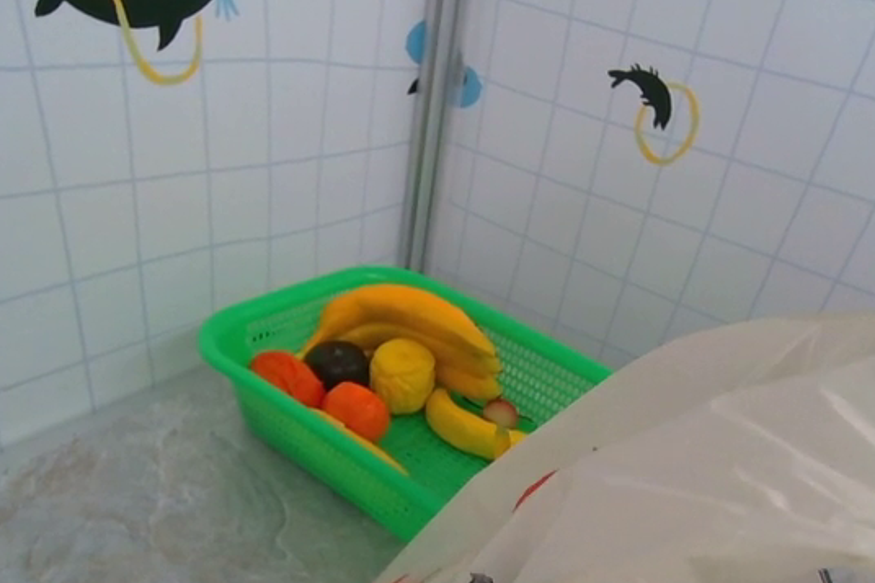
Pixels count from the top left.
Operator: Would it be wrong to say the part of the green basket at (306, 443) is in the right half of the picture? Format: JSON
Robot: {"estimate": "yes"}
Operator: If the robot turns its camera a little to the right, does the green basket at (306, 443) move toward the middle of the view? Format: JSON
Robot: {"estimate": "no"}
